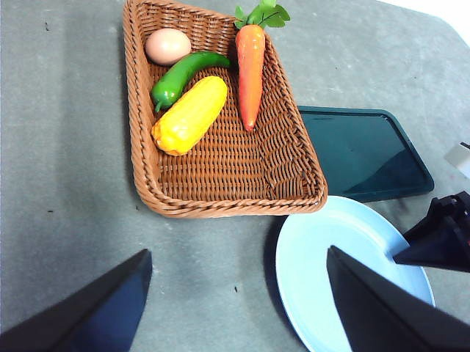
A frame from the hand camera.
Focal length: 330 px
Input: left or right to line up w/ the egg at 168,45?
A) right B) left
Output: B) left
Input: After going 9 in forward, am I still short of the egg at 168,45?
A) No B) Yes
Output: B) Yes
Input: how much distance between gripper fingers and the green pepper at 180,72
A) 8 in B) 5 in C) 20 in D) 12 in
Output: D) 12 in
Input: What translation of the gripper, in its own frame, lands the fingertips on the carrot at 250,67?
A) right by 0 in; down by 2 in; forward by 14 in B) right by 0 in; up by 2 in; forward by 14 in
Output: B) right by 0 in; up by 2 in; forward by 14 in
Input: Compute the distance between the fingertips and the flat black tray at 360,150.
A) 35 in B) 17 in
Output: B) 17 in
Input: Work out how far left or right the yellow corn at 189,114 is from the claw.
A) right by 2 in B) left by 2 in
Output: B) left by 2 in
Input: How far must the fingertips go to be at the brown wicker basket at 220,209?
A) 17 in B) 4 in C) 10 in D) 7 in
Output: D) 7 in
